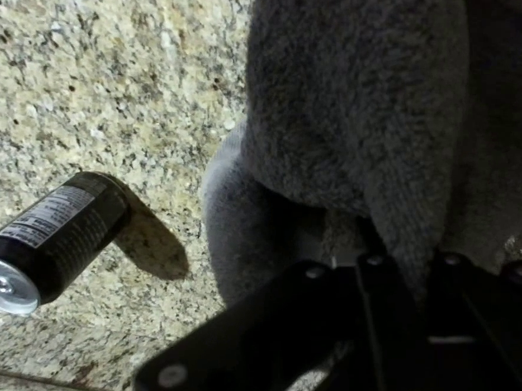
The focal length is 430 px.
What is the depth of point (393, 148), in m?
0.140
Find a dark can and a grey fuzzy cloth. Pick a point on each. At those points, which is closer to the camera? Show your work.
Dark can: pixel (34, 257), depth ~ 30.5 cm
Grey fuzzy cloth: pixel (441, 98), depth ~ 13.9 cm
Compare the depths: 13.9 < 30.5
Closer to the camera: grey fuzzy cloth
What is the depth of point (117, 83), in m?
0.340
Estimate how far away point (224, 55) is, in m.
0.312
